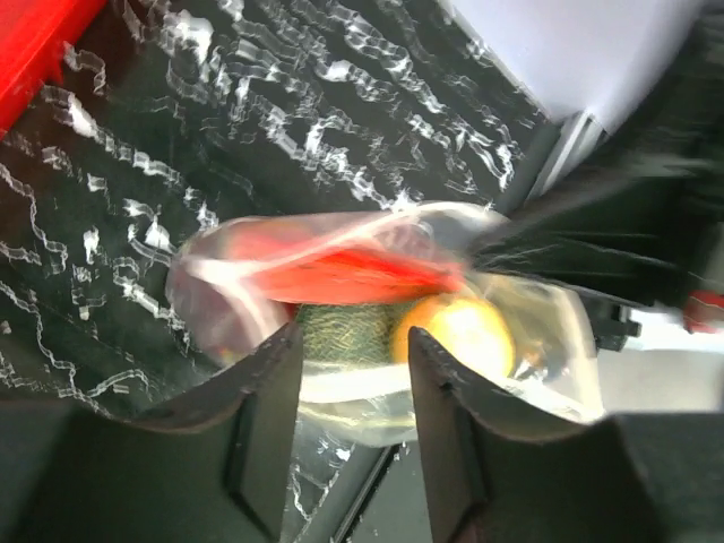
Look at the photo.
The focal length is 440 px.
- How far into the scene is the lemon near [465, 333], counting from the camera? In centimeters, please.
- About 24.2 cm.
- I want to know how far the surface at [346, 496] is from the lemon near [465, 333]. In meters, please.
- About 0.255 m.
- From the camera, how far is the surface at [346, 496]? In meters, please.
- About 0.412 m.
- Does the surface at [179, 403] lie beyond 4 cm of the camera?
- Yes.
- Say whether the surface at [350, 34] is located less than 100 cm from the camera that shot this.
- Yes.
